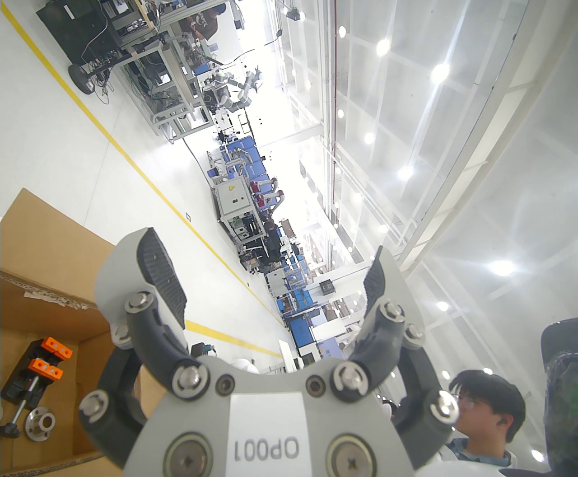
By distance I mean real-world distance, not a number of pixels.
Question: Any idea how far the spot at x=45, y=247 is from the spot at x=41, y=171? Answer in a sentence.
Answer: The spot at x=41, y=171 lies at a distance from the spot at x=45, y=247 of about 1.38 m.

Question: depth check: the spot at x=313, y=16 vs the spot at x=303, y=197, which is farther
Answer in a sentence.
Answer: When the spot at x=313, y=16 and the spot at x=303, y=197 are compared by camera distance, the farther is the spot at x=303, y=197.

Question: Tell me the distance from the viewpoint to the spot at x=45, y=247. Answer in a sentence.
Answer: In this image, the depth of the spot at x=45, y=247 is roughly 0.30 m.

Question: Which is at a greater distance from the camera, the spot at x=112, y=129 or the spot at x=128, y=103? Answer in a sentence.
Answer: In terms of distance to the camera, between the spot at x=112, y=129 and the spot at x=128, y=103 the larger belongs to the spot at x=128, y=103.

